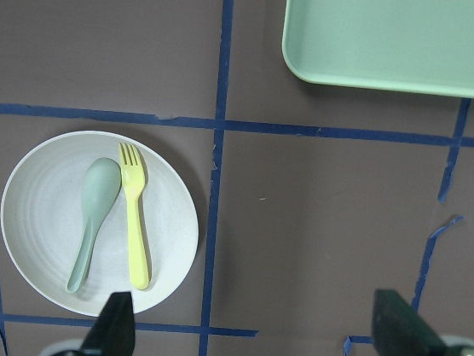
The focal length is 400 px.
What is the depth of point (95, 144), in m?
0.396
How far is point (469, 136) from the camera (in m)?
0.399
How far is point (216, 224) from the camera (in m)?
0.429
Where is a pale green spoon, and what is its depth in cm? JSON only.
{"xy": [103, 178], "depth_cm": 40.0}
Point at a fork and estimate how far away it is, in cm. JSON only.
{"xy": [134, 183], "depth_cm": 40.3}
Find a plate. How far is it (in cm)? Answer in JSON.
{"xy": [41, 213], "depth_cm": 41.5}
